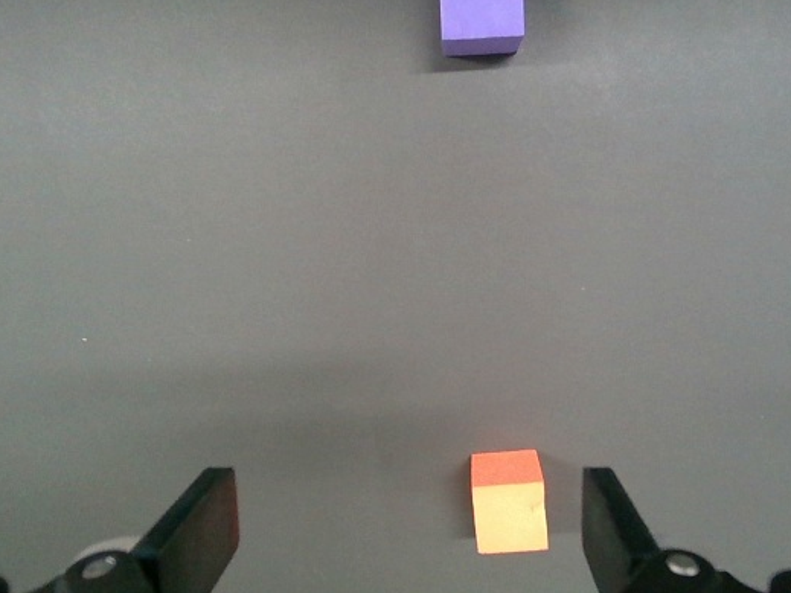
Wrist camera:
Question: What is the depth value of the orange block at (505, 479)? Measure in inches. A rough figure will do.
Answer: around 20 inches

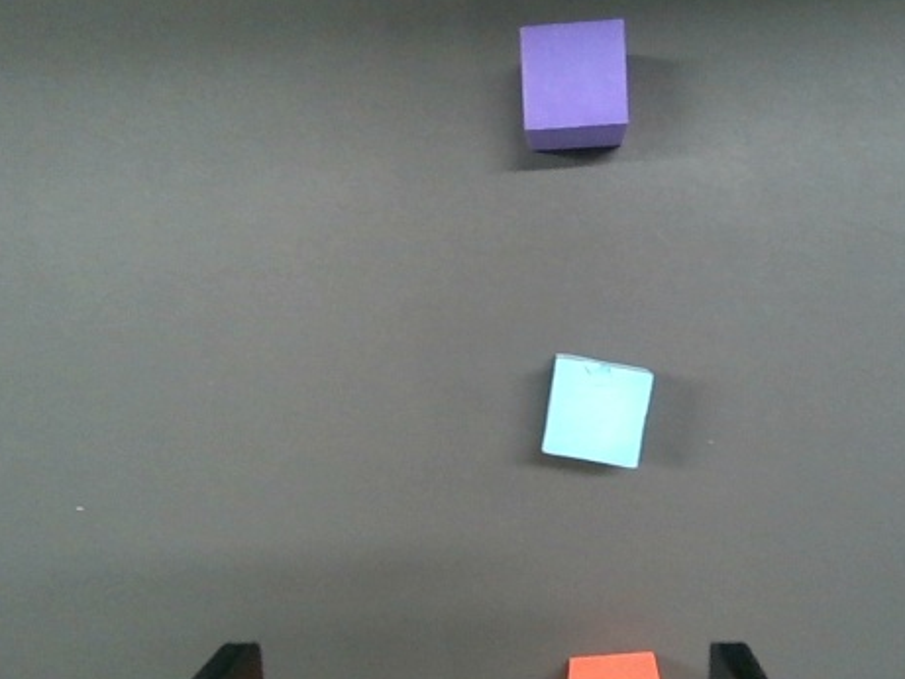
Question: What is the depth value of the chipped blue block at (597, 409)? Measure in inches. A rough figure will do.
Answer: around 19 inches

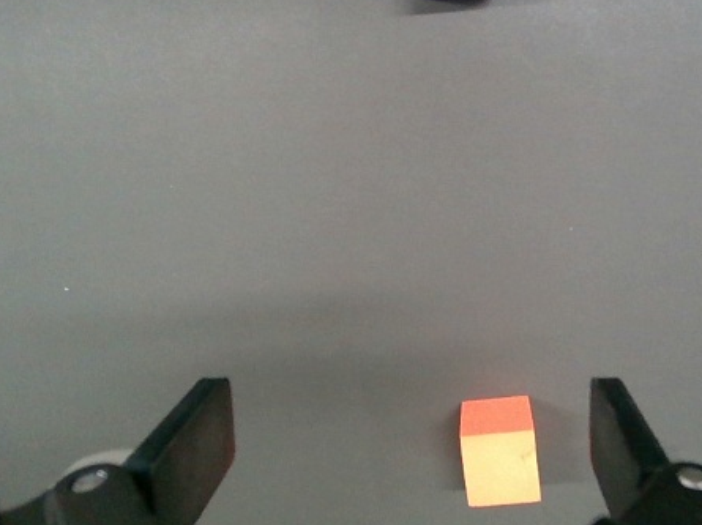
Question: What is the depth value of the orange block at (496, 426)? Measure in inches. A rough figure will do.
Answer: around 20 inches

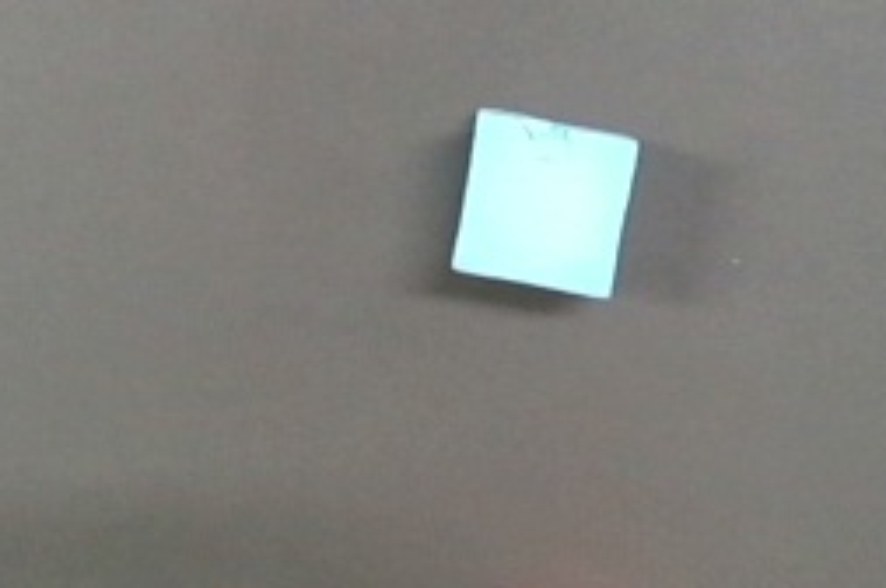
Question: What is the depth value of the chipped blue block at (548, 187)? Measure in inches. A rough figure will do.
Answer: around 20 inches

